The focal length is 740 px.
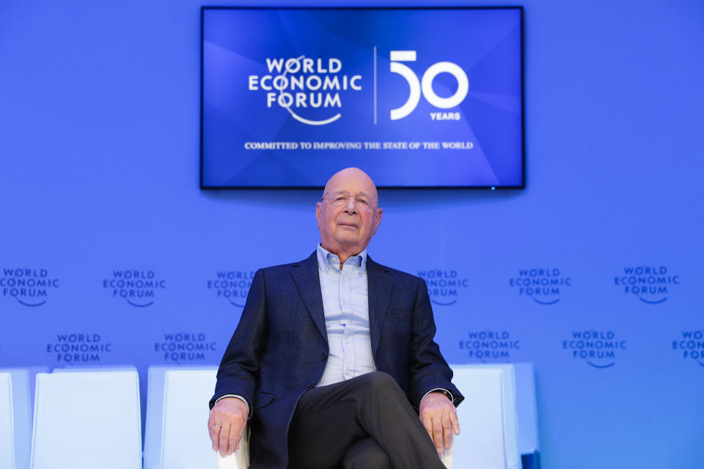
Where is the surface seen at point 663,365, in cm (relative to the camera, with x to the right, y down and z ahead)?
(153, 64, 363)

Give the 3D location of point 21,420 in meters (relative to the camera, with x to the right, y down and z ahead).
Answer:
(-1.30, 0.73, 2.91)

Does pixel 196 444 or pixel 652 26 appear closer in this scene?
pixel 196 444

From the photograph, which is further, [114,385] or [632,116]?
[632,116]

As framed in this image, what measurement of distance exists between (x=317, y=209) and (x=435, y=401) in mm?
790

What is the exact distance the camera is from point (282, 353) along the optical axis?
2.22m

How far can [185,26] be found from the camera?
12.0 ft

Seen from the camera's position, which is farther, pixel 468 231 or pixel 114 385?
pixel 468 231

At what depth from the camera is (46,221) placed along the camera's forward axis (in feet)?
11.8

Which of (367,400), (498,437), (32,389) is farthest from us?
(32,389)

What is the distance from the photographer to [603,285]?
3.65 meters

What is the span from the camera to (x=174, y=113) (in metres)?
3.64

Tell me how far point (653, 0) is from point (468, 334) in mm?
1923

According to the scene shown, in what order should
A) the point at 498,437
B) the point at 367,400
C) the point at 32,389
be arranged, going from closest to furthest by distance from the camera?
1. the point at 367,400
2. the point at 498,437
3. the point at 32,389

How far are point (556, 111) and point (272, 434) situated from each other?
7.79 feet

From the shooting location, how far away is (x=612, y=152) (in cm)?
368

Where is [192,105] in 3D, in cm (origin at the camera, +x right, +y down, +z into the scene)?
(-78, -64, 364)

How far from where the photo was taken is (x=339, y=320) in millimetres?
2291

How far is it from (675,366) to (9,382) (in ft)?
9.79

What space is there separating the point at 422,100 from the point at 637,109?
3.55 ft

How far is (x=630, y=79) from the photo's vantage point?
3701mm

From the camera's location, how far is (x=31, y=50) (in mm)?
3619

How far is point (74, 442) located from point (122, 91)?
1726mm
